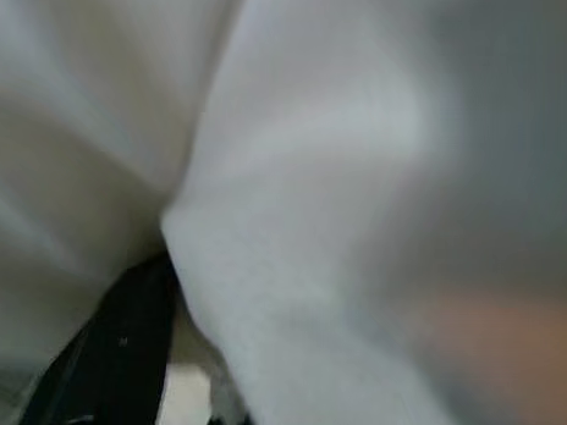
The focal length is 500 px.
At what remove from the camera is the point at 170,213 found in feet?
0.29

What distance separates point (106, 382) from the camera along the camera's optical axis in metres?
0.07

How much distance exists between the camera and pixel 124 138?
0.272 ft

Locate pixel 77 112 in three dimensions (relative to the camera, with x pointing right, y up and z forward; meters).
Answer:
(-0.033, 0.016, 0.080)

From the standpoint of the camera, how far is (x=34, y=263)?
0.09 metres

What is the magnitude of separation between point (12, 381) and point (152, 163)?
0.166ft

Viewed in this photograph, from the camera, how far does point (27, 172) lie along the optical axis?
3.17 inches

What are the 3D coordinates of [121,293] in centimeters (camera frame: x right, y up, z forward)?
(-2.8, -1.4, 8.5)

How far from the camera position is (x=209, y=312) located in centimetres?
8.1

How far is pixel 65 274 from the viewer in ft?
0.30

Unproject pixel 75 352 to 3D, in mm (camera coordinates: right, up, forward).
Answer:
(-33, -22, 79)

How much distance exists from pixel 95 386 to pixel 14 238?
30 millimetres

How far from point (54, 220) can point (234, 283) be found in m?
0.03

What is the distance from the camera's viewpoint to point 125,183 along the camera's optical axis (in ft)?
0.28

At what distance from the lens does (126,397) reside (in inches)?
2.99

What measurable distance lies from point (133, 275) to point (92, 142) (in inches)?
0.95
